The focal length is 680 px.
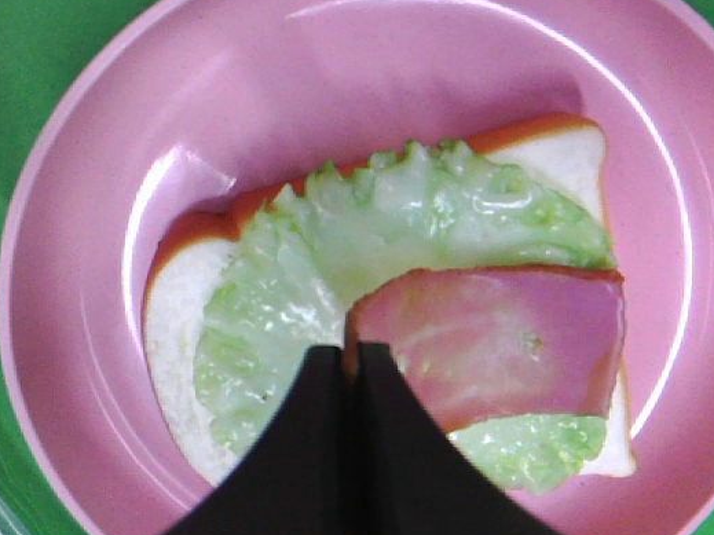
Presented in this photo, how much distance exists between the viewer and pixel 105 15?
176 mm

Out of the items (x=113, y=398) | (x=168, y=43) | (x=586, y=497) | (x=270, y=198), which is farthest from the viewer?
(x=586, y=497)

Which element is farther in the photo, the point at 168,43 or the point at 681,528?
the point at 681,528

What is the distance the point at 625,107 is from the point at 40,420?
17.4 centimetres

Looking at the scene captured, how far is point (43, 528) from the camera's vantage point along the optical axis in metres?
0.23

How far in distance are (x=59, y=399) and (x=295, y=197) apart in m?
0.09

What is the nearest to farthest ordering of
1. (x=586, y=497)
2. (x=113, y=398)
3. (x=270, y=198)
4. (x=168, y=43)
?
1. (x=168, y=43)
2. (x=270, y=198)
3. (x=113, y=398)
4. (x=586, y=497)

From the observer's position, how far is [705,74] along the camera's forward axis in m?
0.17

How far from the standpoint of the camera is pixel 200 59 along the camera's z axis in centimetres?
16.5

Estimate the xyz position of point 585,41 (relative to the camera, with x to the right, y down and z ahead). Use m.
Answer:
(0.058, -0.057, 0.171)

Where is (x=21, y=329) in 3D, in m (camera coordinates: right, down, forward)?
(-0.085, 0.016, 0.173)

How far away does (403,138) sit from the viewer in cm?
18.5

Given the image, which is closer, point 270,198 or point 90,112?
point 90,112

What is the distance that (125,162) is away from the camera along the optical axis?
175 millimetres

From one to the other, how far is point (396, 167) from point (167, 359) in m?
0.08

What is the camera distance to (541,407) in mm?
188

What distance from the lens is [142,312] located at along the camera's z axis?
0.611ft

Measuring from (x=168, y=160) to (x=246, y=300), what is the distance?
0.04 metres

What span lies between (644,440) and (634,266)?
0.06m

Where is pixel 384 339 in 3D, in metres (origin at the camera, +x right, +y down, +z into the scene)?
(0.007, 0.017, 0.167)

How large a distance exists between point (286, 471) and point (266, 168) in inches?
4.66

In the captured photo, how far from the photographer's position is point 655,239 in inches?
7.75

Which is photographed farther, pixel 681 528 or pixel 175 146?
pixel 681 528
